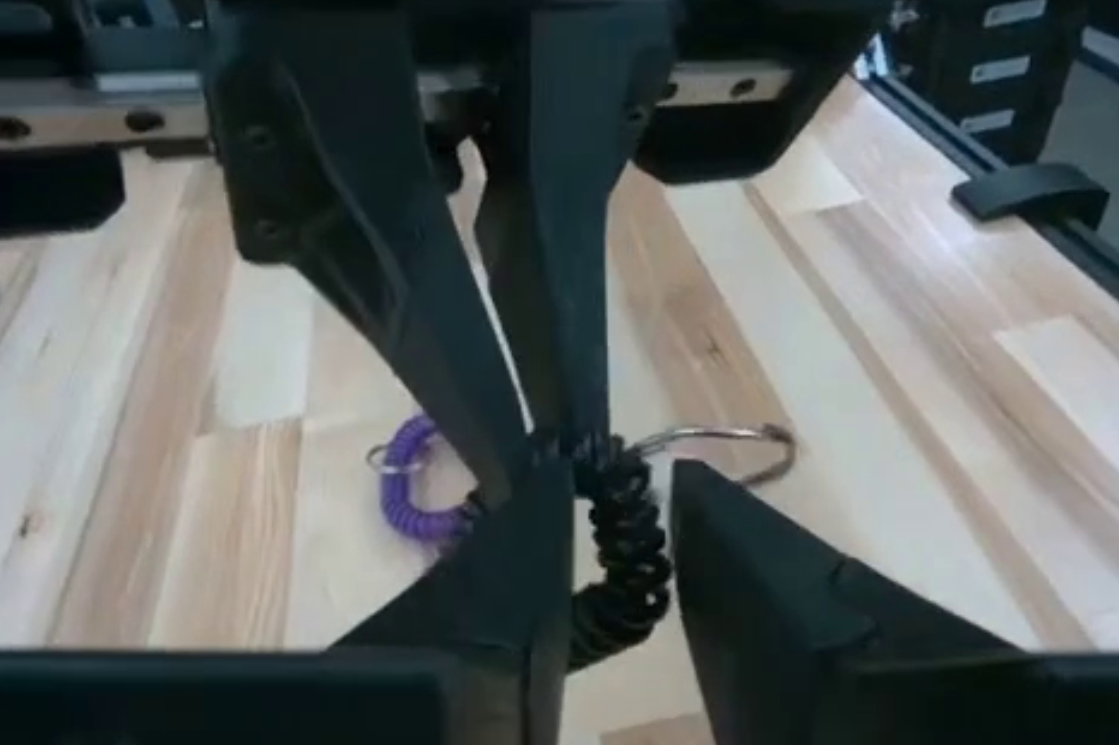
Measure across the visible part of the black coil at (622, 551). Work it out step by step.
Physical size ≈ 2.8 cm
Edges: (619, 652), (627, 450)
Size in pixels = sqrt((627 - 619)^2 + (652 - 450)^2) = 202 px
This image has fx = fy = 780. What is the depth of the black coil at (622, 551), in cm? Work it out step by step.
Distance from the camera = focal length * physical size / size in pixels = 780 * 2.8 / 202 = 10.8 cm
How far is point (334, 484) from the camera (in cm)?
27.8
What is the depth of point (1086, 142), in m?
1.874
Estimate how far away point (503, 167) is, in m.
0.142
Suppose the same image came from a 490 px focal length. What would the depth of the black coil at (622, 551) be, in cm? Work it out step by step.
Distance from the camera = focal length * physical size / size in pixels = 490 * 2.8 / 202 = 6.8 cm
